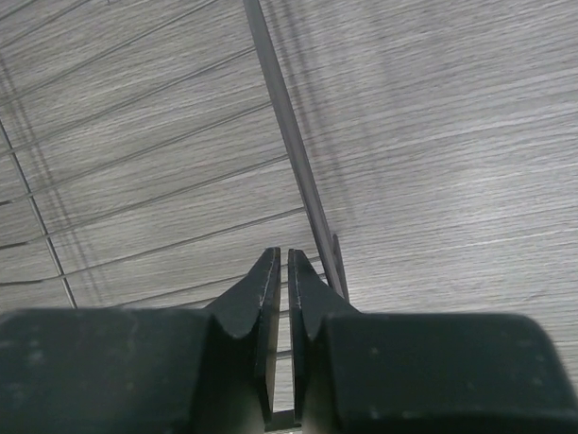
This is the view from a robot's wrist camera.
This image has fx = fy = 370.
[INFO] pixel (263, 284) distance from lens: 4.1 in.
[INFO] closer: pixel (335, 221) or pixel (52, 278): Pixel (335, 221).
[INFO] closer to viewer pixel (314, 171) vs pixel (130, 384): Pixel (130, 384).
